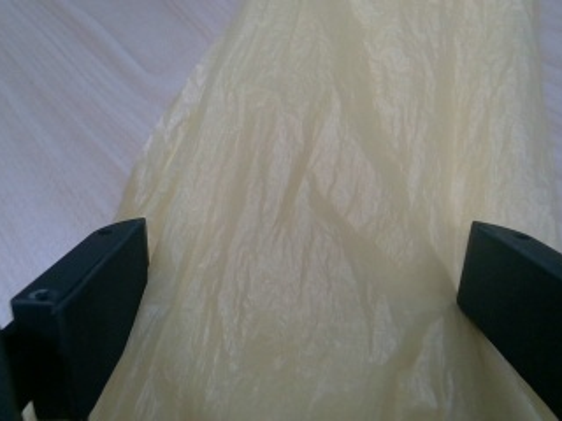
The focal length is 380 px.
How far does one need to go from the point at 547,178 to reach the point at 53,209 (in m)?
0.146

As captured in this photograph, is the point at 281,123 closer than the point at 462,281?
No

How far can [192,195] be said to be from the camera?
10.1 cm

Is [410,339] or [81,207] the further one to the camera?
[81,207]

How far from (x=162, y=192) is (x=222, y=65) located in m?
0.057

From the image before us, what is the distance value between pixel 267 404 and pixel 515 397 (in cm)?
5.3

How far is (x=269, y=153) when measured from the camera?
0.357 feet

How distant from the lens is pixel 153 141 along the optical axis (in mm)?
116

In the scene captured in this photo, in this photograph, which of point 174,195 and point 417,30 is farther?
point 417,30

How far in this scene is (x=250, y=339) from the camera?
86mm

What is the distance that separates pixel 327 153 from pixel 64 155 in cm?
8.5

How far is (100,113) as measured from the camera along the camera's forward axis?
131mm

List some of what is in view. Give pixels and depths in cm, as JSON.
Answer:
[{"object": "bag", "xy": [352, 228], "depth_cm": 10.0}]

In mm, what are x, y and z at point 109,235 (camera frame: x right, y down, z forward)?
(-36, 5, 79)

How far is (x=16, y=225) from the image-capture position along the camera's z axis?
4.31 inches

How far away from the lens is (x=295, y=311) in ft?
0.296

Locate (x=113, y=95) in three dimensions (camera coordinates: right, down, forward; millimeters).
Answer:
(-61, -41, 135)

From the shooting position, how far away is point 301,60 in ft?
0.441
